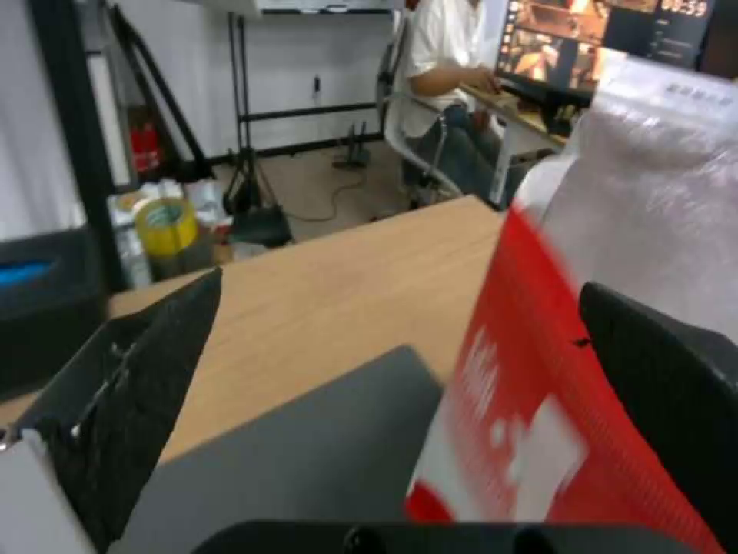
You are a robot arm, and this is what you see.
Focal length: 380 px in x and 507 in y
* **range to the surface at 324,25:** 9.0 feet.
* **camera distance the surface at 364,178 minus the surface at 367,260:** 7.3 feet.
* **the surface at 447,118 depth (from camera):** 6.1 feet.
* **camera-to-surface at 563,35 distance:** 4.3 feet.
* **the surface at 374,156 distance from lens:** 10.7 feet.
